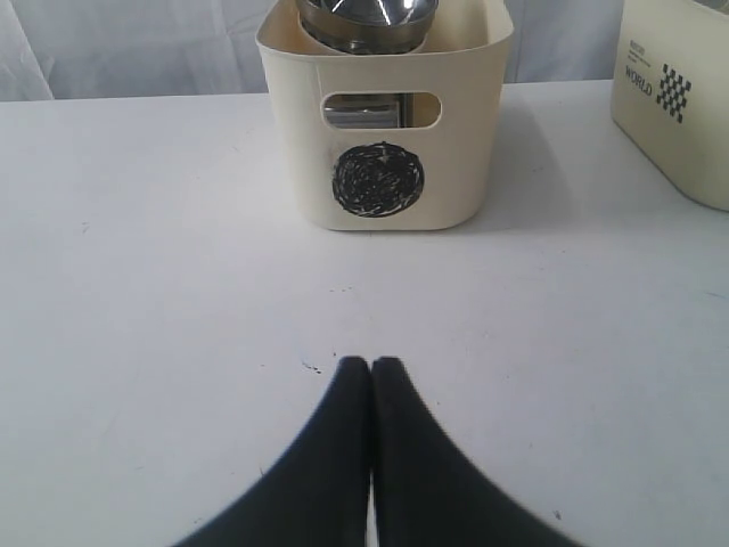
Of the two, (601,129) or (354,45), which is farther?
(601,129)

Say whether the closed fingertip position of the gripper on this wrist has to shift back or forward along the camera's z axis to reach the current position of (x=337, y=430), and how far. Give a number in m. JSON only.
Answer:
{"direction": "back", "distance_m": 0.034}

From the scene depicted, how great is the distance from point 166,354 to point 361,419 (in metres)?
0.282

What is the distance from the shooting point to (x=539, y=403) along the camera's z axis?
303 millimetres

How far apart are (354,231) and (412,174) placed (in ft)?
0.239

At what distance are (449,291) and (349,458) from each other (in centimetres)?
31.0

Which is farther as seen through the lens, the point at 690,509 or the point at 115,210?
the point at 115,210

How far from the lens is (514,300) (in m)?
0.373

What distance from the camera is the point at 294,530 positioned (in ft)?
0.200

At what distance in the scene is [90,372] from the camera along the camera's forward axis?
334mm

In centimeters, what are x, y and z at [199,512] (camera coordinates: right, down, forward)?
(-7.5, 12.1, 26.0)

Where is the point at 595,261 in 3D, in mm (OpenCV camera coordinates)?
(166, 9, 403)

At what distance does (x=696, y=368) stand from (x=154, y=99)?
0.637 metres

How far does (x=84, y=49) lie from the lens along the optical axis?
2.404 feet

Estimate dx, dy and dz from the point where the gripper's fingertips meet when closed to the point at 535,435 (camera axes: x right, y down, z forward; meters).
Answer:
(0.086, 0.063, 0.167)

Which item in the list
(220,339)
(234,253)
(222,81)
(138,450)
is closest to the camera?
(138,450)

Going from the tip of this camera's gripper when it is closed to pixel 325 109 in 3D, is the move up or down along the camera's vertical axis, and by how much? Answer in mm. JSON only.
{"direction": "up", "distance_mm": 125}

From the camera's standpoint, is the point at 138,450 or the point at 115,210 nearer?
the point at 138,450

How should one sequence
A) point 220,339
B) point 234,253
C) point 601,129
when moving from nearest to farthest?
1. point 220,339
2. point 234,253
3. point 601,129

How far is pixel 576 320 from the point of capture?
0.355 metres

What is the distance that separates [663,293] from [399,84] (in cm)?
22.1

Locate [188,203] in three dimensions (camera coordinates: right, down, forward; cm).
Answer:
(-15.3, -4.0, 49.4)

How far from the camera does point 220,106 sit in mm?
673

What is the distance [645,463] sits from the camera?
0.272 m

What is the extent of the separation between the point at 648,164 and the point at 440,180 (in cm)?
23.0

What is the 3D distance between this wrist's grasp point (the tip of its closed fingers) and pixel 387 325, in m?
0.238

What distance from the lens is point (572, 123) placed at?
590mm
